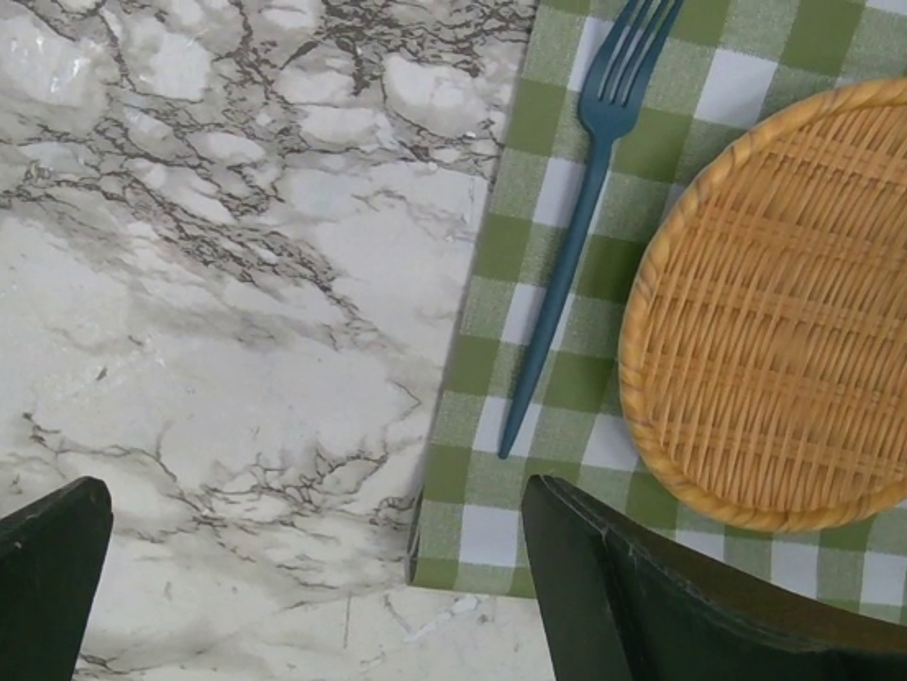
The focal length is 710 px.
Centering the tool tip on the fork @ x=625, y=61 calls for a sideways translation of 11 centimeters right.
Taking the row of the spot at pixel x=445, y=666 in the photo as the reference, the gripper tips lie above it.
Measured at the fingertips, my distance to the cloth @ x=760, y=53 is 24 centimeters.
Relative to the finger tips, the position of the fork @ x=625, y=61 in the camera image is higher.
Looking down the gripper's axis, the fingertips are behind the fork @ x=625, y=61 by 17 centimeters.
